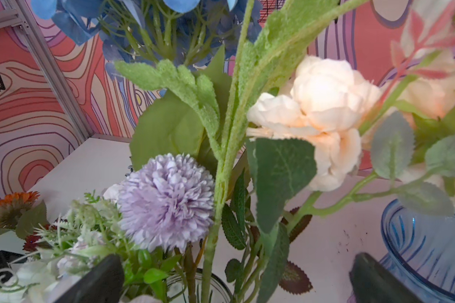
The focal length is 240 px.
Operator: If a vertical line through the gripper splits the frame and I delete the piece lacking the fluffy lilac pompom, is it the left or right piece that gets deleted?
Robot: right
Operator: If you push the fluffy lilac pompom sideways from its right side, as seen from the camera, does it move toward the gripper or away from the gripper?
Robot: away from the gripper
